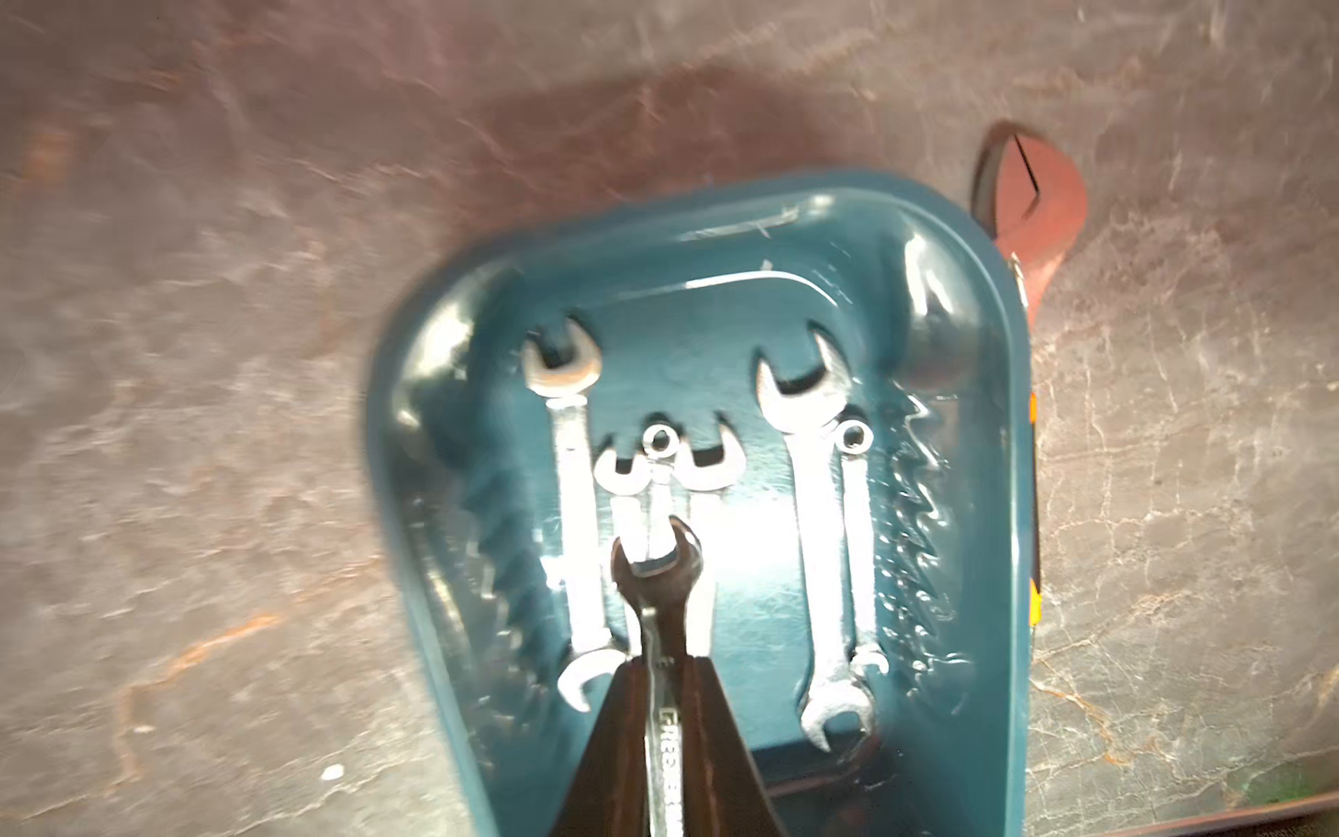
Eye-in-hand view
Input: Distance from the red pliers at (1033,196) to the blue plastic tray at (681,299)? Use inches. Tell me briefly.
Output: ~4.9 inches
